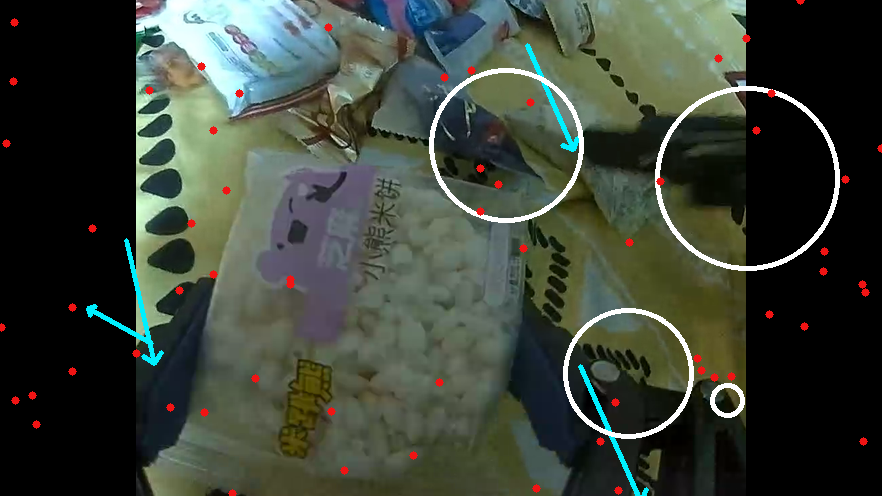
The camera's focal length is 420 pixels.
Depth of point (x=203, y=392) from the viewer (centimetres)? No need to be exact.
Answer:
8 cm
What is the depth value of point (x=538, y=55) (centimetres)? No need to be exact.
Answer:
27 cm
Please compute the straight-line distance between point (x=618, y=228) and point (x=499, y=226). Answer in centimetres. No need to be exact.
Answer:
13 cm
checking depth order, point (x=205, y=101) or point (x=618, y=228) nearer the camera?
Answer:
point (x=205, y=101)
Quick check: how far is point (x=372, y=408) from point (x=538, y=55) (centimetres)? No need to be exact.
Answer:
27 cm
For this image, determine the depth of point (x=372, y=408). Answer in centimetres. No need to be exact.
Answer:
8 cm
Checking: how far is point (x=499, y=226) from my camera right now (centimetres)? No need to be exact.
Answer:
10 cm
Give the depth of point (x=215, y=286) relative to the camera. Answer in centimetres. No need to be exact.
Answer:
8 cm
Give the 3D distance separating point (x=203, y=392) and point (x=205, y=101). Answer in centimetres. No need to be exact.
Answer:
15 cm
